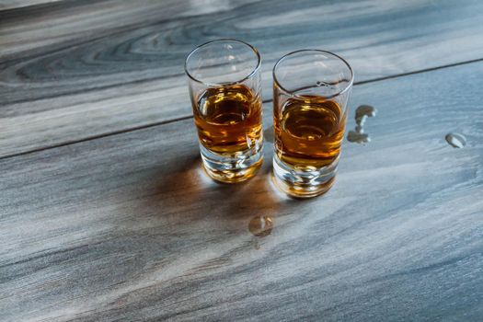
<question>Estimate the depth separation of pixel (425, 22) relative to the clear glass at (308, 120). Use centimetres.</question>
<answer>13.8 centimeters</answer>
<question>Of pixel (474, 43) and pixel (356, 249), which one is farther from the camera?</question>
<answer>pixel (474, 43)</answer>
<question>I want to know how far the glass rim at (314, 51) is from the camera. Use centimetres.</question>
<answer>47.5 centimeters</answer>
<question>Give the 3D distance separating the clear glass at (308, 120) and pixel (474, 43). Use centimetres.</question>
<answer>18.9 centimeters</answer>
